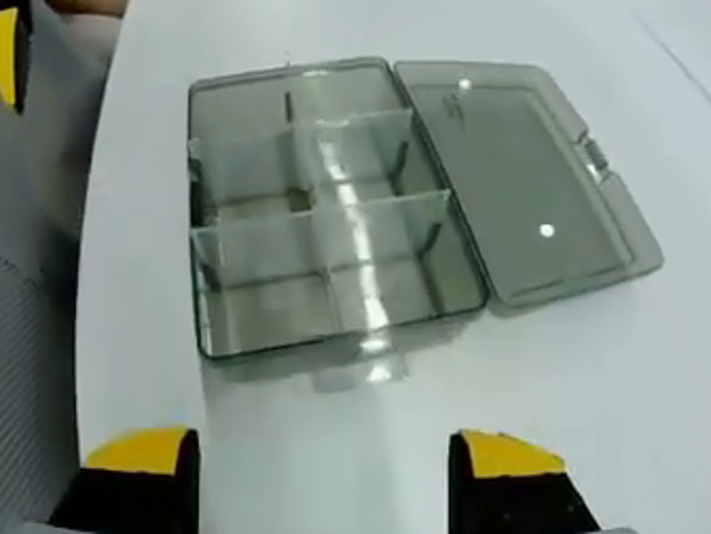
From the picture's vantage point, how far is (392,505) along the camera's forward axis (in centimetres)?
17.5

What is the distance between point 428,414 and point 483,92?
0.195 metres

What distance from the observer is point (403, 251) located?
0.227 meters

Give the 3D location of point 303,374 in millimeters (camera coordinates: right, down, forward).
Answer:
(-23, 49, 201)

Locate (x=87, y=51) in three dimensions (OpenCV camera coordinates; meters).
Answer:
(-0.217, -0.173, 0.287)

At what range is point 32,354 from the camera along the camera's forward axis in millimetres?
199

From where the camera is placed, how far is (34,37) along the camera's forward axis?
233 mm

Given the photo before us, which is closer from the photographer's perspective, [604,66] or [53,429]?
[53,429]

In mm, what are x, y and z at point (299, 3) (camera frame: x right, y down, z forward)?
(-47, -235, 349)

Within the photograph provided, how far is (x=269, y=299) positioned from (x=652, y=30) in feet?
1.703

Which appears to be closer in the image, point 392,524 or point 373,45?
point 392,524

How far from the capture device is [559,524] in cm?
6.2

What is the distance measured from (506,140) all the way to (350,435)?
18.0 cm

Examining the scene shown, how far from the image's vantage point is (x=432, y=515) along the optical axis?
173mm

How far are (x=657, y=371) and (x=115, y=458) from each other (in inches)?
10.01

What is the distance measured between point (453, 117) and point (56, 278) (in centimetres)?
26.3

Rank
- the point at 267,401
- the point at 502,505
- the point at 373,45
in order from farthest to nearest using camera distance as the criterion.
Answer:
the point at 373,45
the point at 267,401
the point at 502,505

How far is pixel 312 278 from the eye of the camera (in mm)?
223

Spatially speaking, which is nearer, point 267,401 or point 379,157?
point 267,401

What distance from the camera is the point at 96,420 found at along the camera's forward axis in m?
0.182

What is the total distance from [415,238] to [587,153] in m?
0.127

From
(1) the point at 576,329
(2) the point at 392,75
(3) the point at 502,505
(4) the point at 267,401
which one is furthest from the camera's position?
(2) the point at 392,75

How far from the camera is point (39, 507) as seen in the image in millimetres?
151
